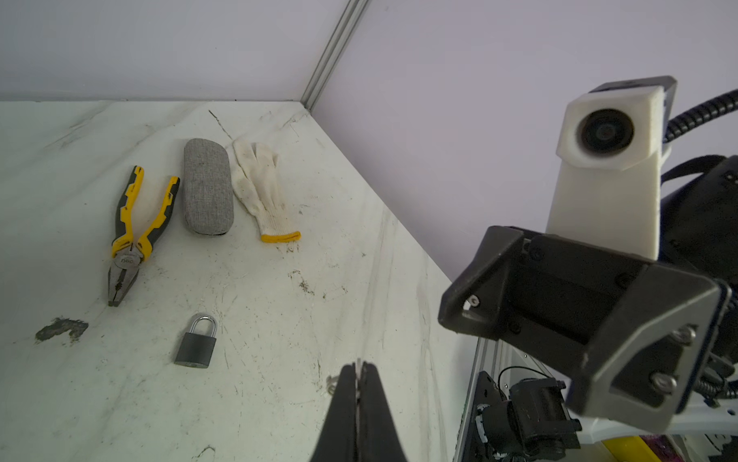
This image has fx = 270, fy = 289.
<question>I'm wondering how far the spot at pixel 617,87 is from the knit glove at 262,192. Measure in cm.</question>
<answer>43 cm</answer>
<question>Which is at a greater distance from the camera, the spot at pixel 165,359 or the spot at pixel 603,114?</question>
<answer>the spot at pixel 165,359</answer>
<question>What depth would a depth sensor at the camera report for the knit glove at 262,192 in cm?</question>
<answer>45 cm</answer>
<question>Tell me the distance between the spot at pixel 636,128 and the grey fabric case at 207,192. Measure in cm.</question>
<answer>41 cm</answer>
